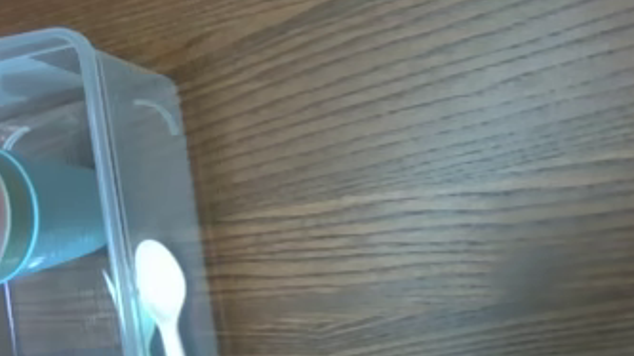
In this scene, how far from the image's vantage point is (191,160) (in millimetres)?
405

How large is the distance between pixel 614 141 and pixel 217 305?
254 mm

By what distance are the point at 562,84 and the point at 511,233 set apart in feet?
0.280

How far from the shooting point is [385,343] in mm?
359

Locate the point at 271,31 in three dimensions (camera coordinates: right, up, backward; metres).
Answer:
(-0.027, 0.091, -0.385)

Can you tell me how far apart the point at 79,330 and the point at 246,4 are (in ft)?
0.813

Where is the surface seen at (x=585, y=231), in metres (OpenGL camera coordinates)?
(0.144, -0.029, -0.320)

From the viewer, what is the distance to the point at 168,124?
0.408 meters

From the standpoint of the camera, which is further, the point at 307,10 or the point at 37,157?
the point at 37,157

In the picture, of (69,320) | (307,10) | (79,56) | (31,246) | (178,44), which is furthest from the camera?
(69,320)

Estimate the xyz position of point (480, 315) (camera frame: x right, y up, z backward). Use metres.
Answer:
(0.092, -0.077, -0.340)

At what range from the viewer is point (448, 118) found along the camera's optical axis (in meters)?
0.346

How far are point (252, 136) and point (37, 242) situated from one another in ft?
0.440

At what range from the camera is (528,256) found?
331mm

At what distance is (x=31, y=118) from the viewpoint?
0.451m

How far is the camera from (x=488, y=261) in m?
0.338

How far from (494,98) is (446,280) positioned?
106 mm

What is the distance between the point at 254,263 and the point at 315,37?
0.473 feet

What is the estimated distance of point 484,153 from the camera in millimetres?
339

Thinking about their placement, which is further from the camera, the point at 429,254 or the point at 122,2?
the point at 122,2

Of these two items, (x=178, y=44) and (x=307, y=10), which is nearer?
(x=307, y=10)

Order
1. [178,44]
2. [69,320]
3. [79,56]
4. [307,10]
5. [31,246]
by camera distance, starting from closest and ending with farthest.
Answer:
[79,56] → [31,246] → [307,10] → [178,44] → [69,320]

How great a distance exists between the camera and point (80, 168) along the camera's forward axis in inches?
16.36
